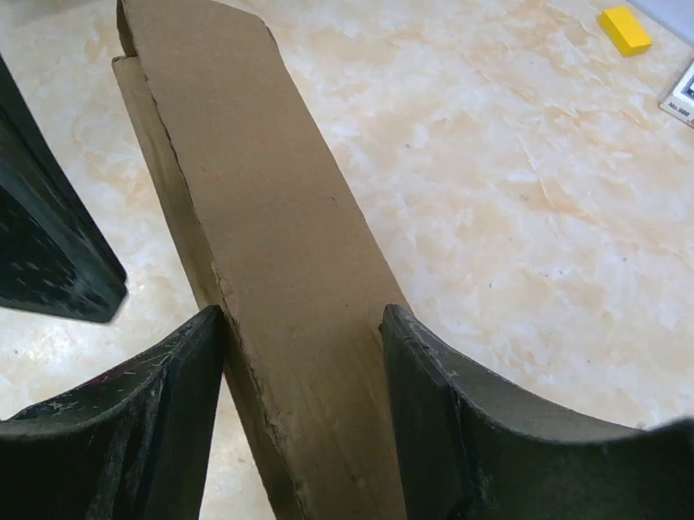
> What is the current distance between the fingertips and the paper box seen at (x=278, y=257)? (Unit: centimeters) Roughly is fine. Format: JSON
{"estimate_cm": 2}
